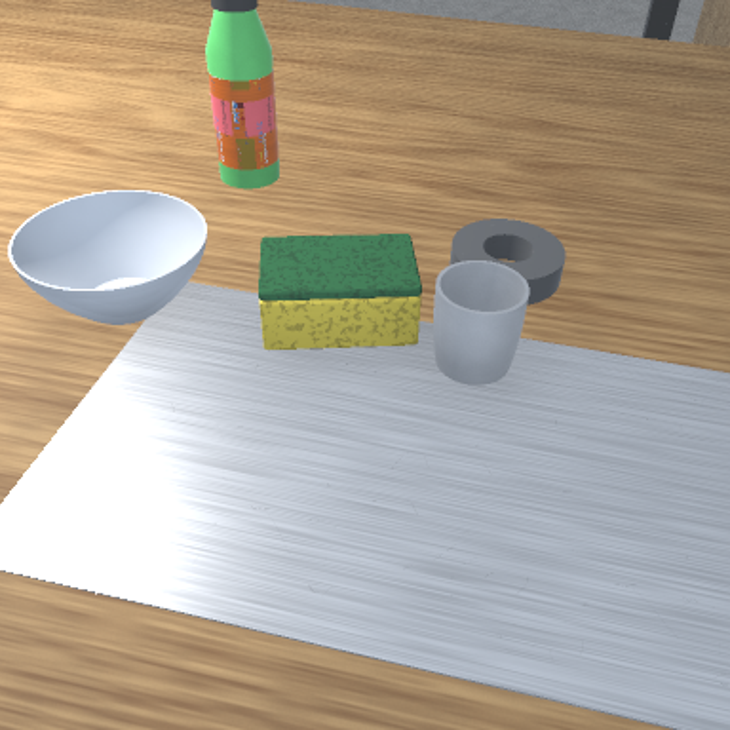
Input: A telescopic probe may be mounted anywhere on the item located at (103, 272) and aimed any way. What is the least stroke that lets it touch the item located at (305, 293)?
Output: about 1.2 in
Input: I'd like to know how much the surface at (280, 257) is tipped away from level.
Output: about 0°
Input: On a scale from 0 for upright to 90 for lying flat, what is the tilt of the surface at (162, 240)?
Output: about 37°
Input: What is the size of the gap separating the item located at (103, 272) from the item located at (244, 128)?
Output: about 3.9 in
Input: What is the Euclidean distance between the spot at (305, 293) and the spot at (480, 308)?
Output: about 3.9 in
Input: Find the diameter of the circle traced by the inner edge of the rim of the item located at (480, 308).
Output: about 1.7 in
